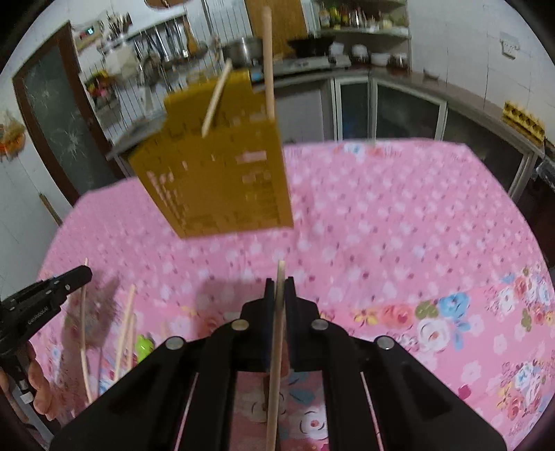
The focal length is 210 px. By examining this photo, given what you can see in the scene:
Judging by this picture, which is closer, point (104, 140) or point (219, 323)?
point (219, 323)

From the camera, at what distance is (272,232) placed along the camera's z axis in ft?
0.806

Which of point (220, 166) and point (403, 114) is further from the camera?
point (403, 114)

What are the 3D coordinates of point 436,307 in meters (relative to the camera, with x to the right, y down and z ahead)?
(0.151, 0.076, 0.151)

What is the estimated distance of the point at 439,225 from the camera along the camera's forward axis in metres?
0.209

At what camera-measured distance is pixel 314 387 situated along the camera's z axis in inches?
5.28

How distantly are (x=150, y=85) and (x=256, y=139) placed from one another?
1403 mm

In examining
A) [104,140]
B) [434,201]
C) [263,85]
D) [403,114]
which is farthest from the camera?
[104,140]

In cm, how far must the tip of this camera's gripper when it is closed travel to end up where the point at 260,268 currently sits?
8.9

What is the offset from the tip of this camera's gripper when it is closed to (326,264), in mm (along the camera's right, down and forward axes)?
(47, -1, 77)

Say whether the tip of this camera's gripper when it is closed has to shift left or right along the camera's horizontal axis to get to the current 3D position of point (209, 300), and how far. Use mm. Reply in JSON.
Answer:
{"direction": "left", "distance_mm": 70}

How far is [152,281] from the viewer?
22.4 centimetres

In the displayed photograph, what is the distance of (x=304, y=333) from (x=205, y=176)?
0.168 metres

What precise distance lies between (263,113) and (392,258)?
208 millimetres

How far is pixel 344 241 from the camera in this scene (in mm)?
219

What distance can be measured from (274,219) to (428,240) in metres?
0.181

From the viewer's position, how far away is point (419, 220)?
0.723 ft

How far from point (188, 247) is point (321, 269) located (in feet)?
0.536

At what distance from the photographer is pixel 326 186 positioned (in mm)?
282

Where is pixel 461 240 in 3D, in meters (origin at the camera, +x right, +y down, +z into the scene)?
(0.223, 0.016, 0.188)

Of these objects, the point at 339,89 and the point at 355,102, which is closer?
the point at 339,89

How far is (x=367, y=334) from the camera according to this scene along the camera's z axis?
6.09 inches

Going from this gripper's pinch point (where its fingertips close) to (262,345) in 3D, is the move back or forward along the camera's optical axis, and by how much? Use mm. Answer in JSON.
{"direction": "back", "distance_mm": 62}

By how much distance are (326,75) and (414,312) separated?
118.8cm

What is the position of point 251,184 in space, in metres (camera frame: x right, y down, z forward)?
(-0.025, -0.042, 0.202)

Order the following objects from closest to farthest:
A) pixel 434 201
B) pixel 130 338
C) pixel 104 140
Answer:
pixel 130 338 < pixel 434 201 < pixel 104 140

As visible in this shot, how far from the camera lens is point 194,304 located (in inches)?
7.84
